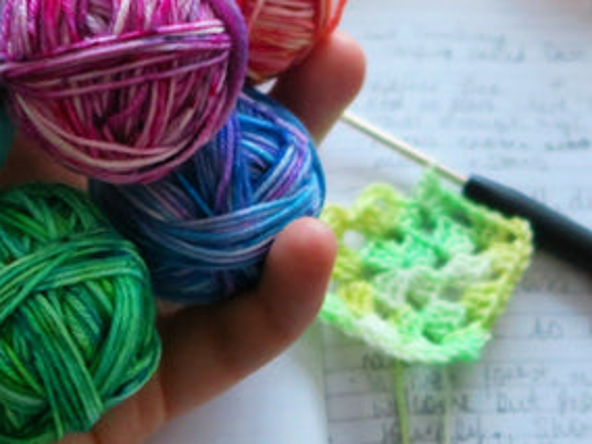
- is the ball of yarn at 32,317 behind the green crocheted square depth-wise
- nope
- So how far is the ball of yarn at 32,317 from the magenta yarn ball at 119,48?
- 4.7 cm
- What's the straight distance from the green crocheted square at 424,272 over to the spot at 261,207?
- 5.7 cm
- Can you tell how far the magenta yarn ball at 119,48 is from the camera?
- 25.4 cm
